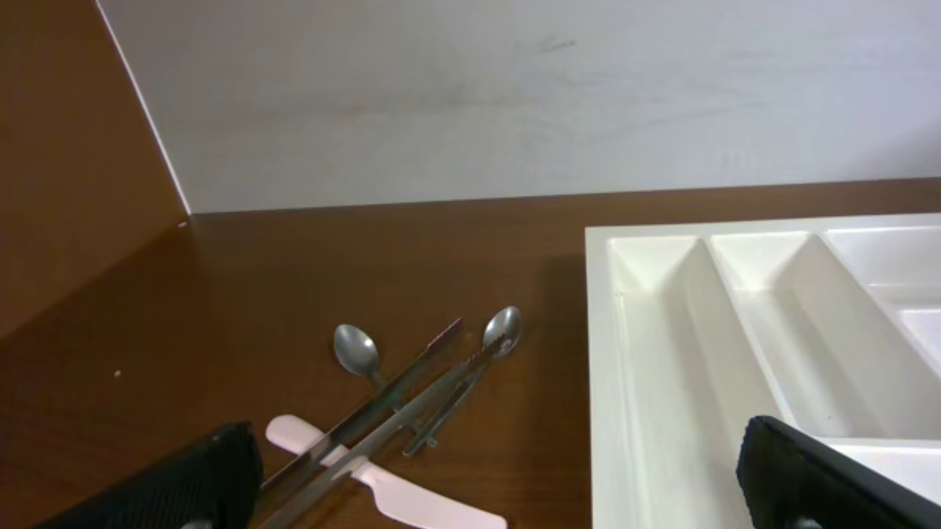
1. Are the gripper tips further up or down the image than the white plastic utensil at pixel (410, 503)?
Up.
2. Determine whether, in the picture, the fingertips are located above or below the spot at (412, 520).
Above.
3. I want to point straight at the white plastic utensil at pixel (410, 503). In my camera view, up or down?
Down.
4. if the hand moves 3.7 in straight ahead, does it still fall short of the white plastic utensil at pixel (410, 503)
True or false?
True.
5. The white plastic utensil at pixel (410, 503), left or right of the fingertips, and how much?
Left: 2.0 in.
